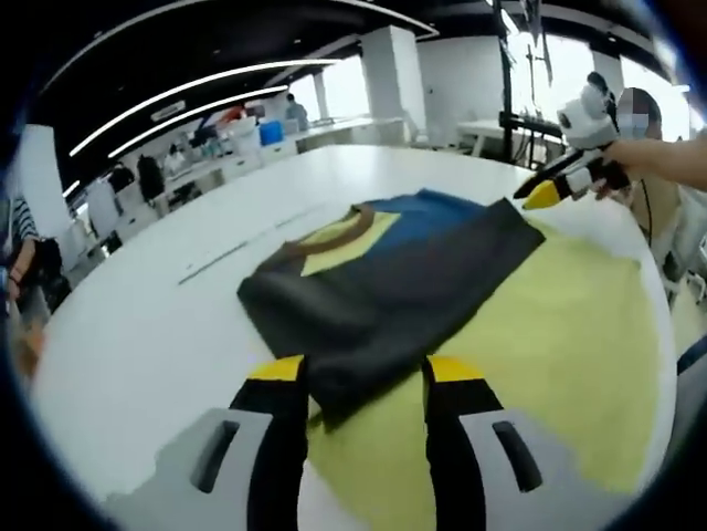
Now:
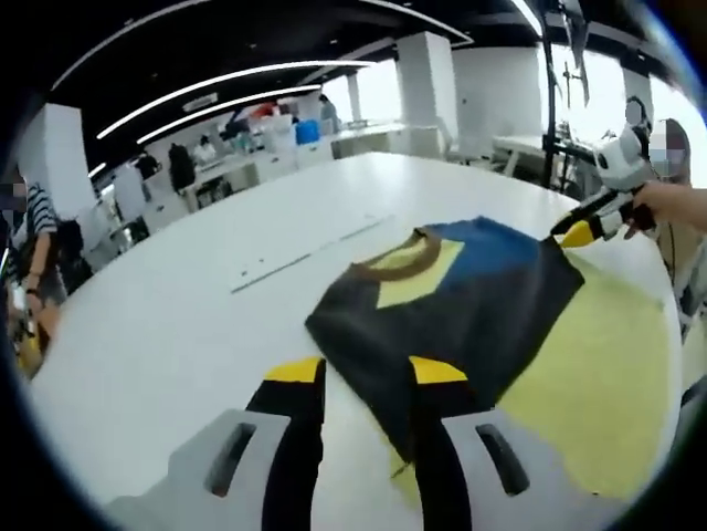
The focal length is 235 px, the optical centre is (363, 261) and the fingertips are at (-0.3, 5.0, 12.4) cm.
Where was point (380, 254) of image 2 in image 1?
[313, 231]
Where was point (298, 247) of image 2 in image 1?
[240, 236]
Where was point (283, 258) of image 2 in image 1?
[224, 247]
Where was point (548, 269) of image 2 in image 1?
[499, 231]
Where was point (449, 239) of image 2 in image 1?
[384, 211]
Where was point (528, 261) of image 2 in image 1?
[470, 225]
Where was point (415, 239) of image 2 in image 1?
[351, 215]
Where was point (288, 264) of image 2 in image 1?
[227, 253]
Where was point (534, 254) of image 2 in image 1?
[477, 219]
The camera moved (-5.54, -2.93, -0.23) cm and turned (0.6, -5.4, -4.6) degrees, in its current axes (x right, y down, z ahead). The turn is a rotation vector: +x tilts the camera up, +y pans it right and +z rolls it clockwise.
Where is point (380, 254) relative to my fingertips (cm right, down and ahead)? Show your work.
Match in image 1: (313, 231)
Lens distortion: small
Without the rotation = (313, 231) rotated by (-0.6, 5.4, 4.6) degrees = (338, 231)
Disparity in x = 338 - 380 = -42 px
Pixels from centre = 338 - 363 = -25 px
Depth = (focal length × move right - pixels from centre × move ahead) / disparity = (235 × (-5.54) - (-25) × (-0.23)) / (-42) = (-1301.9 - 5.75) / (-42) = -1307.65 / (-42) = 31.1 cm
Right of the camera = (x - centre x) × depth / focal length = (380 - 363) × 31.1 / 235 = 2.2 cm
Down from the camera = (y - centre y) × depth / focal length = (254 - 261) × 31.1 / 235 = -0.9 cm
Offset = (right, down, depth) - fingertips = (2.2, -0.9, 31.1) - (-0.3, 5.0, 12.4) = (2.5, -5.9, 18.7) cm
Between the fingers? no
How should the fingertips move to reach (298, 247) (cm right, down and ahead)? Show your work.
Match in image 1: (240, 236)
Lens distortion: too large to triangulate
Depth by eye ≈ 35.2 cm
Right of the camera ≈ -10.0 cm
Down from the camera ≈ -2.2 cm
Offset = (right, down, depth) - fingertips = (-10.0, -2.2, 35.2) - (-0.3, 5.0, 12.4) = (-9.7, -7.2, 22.8) cm
Between the fingers? no
